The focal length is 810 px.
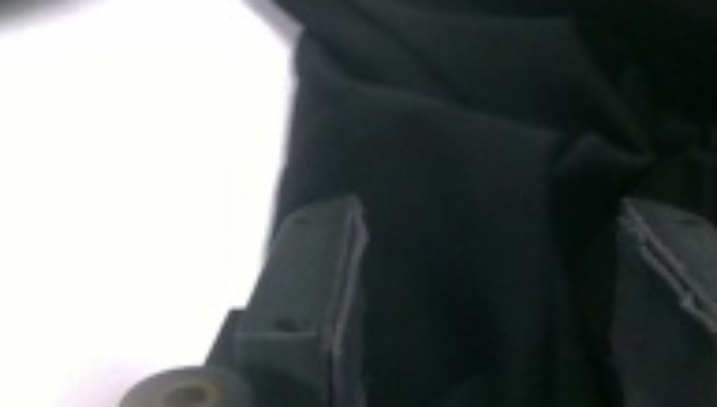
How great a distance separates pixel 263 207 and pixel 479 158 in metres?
0.038

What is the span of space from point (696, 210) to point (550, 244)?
2.9 cm

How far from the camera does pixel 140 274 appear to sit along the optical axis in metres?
0.137

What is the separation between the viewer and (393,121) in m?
0.141

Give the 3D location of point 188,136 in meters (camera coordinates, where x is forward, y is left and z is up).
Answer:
(0.150, 0.030, 0.012)

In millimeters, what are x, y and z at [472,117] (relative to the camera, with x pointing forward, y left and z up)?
(144, -20, 15)

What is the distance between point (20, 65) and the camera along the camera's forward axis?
0.526 ft

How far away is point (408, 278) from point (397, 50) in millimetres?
49

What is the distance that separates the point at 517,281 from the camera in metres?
0.125

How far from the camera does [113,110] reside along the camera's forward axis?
0.504 ft

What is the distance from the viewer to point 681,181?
14.2 cm

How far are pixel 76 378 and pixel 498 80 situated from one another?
8.9 cm

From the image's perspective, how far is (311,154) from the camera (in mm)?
137

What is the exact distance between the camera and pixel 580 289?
12.9 centimetres

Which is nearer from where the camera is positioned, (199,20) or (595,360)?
(595,360)

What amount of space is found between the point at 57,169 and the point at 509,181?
8.0 cm

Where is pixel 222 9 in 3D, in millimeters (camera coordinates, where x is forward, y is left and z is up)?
(164, 27, 38)

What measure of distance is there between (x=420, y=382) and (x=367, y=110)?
0.049 m

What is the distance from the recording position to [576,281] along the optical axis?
130mm

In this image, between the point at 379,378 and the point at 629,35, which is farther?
the point at 629,35
